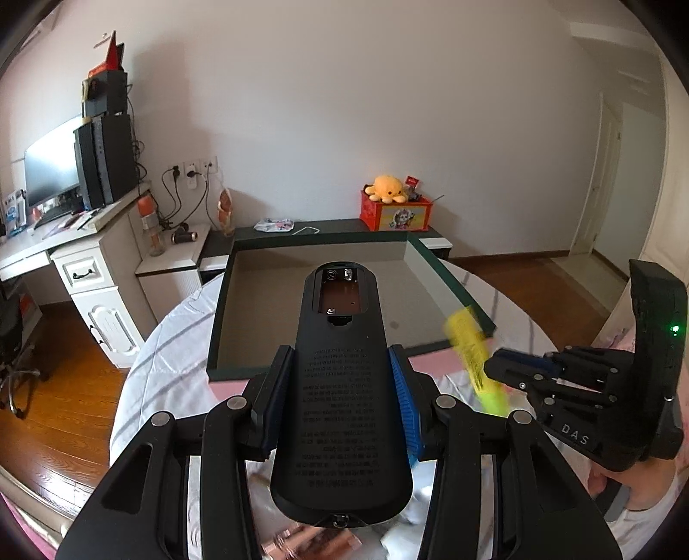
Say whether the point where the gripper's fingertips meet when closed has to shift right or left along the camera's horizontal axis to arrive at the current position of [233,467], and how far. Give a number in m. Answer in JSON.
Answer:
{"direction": "left", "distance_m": 0.025}

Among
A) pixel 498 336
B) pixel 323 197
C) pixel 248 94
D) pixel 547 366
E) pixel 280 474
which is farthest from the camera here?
pixel 323 197

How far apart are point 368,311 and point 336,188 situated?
4.268 ft

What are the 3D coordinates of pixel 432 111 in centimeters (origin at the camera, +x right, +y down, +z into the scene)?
(51.6, -94.4, 116.9)

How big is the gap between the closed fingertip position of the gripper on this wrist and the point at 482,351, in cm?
12.6

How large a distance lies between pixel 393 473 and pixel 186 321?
32.2 centimetres

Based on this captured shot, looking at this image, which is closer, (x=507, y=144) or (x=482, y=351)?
(x=482, y=351)

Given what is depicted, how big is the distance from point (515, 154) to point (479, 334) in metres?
1.951

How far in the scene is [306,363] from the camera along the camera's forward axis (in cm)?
9.9

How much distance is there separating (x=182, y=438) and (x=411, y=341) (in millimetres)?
270

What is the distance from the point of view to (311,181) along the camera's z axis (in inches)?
49.63

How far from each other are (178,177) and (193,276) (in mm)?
520

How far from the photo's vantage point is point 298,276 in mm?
389

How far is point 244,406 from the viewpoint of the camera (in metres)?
0.072

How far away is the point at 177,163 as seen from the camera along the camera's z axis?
1.008 meters

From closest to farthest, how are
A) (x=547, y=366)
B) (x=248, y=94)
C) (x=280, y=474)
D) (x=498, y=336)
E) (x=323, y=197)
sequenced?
(x=280, y=474), (x=547, y=366), (x=498, y=336), (x=248, y=94), (x=323, y=197)

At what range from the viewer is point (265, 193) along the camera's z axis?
123.6 cm

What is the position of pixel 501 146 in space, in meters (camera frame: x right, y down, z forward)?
(1.098, -0.921, 1.367)

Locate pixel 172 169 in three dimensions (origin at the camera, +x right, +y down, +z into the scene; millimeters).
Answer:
(-802, -552, 1012)

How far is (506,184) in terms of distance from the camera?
1552 millimetres

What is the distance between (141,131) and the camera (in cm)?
84.7

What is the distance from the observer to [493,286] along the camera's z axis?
5.649 ft

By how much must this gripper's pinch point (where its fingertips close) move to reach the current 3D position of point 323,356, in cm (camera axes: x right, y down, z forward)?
(-0.6, -0.6, -2.9)

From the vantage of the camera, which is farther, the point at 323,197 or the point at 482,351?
the point at 323,197

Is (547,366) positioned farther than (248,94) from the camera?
No

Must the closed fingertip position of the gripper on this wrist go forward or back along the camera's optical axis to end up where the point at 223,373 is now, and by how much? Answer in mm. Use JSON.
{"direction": "forward", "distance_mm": 60}

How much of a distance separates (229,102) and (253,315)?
1126 mm
